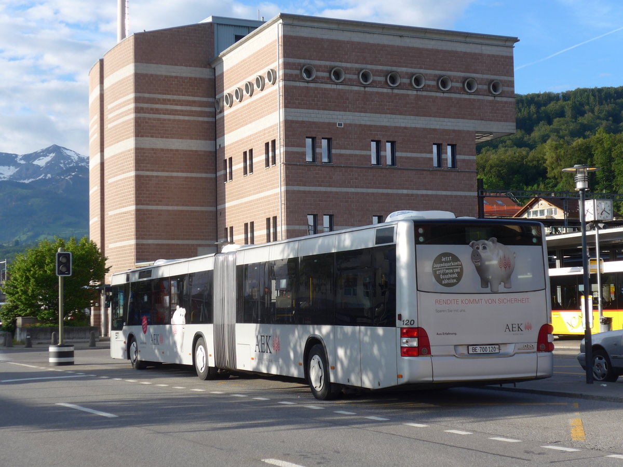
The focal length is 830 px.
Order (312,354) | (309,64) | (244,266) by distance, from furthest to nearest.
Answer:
1. (309,64)
2. (244,266)
3. (312,354)

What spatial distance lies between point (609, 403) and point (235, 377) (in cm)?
1000

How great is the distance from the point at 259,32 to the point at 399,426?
35385mm

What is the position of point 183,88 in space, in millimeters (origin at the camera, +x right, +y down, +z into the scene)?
(-7741, -8777, 50156)

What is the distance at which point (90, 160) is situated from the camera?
62.4 m

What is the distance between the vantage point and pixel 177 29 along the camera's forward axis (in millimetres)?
50406

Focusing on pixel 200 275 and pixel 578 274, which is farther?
pixel 578 274

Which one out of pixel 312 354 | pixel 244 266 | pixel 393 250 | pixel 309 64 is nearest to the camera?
pixel 393 250

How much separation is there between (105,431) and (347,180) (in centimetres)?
3229

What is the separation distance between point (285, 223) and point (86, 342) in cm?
1678

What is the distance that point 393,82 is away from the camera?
43.6 m

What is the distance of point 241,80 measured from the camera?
1807 inches

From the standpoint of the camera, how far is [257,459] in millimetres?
8469

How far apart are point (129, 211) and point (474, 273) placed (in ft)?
131

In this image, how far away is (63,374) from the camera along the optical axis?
73.8ft

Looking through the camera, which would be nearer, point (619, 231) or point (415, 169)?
point (619, 231)

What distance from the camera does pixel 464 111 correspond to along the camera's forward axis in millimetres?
44875

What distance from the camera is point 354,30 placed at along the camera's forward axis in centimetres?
4238

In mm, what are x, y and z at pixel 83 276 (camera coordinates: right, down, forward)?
(-14182, 2701, 51656)

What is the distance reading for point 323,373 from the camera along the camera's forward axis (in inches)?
559

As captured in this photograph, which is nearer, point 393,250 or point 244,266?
point 393,250

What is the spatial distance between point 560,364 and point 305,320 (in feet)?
30.6

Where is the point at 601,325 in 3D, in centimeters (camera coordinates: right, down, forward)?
(1021, 322, 2914)
